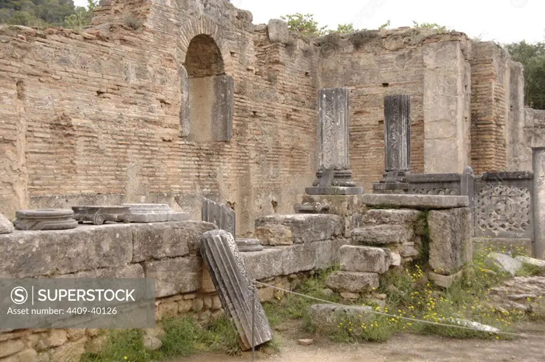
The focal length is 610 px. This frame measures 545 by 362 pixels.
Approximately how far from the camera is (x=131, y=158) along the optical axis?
11.3 m

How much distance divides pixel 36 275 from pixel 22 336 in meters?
0.42

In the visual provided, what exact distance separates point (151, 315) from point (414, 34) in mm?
13156

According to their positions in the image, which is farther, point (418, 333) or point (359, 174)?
point (359, 174)

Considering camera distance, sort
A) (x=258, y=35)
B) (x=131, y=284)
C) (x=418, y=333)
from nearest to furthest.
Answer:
1. (x=131, y=284)
2. (x=418, y=333)
3. (x=258, y=35)

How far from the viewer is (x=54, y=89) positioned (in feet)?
32.5

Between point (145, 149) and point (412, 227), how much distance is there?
618 centimetres

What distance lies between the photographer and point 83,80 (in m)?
10.4

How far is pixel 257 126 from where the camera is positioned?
1490cm

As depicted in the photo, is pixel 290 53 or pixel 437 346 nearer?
pixel 437 346

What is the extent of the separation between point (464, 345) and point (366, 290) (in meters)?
1.26

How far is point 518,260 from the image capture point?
28.6 ft

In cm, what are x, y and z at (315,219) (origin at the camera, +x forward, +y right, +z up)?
(832, 58, -53)

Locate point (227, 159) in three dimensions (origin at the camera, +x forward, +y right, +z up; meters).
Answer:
(13.85, -1.02, 0.48)

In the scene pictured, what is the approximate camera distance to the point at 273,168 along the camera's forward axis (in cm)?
1555

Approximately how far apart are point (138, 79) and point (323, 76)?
7237 millimetres

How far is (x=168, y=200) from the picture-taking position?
12.1 metres

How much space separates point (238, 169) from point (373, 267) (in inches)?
313

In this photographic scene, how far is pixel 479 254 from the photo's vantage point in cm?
821

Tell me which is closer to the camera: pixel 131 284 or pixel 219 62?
pixel 131 284

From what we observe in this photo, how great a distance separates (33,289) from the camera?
4.30m

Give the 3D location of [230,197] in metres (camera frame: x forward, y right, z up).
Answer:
(14.00, -0.96, -0.37)

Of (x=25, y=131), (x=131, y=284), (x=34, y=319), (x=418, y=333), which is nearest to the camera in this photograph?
(x=34, y=319)
